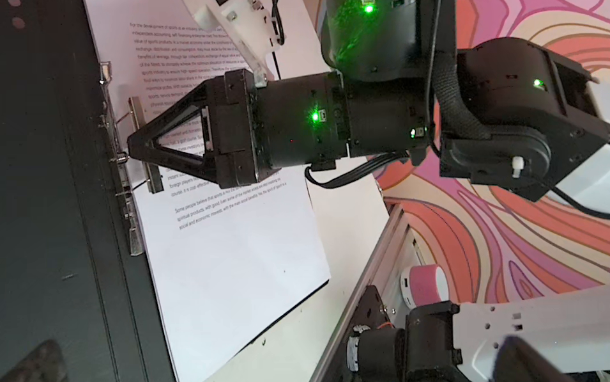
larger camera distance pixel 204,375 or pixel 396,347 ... pixel 396,347
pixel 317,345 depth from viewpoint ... 0.520 m
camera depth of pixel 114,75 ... 0.328 m
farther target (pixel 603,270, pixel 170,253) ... pixel 603,270
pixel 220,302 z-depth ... 0.406 m
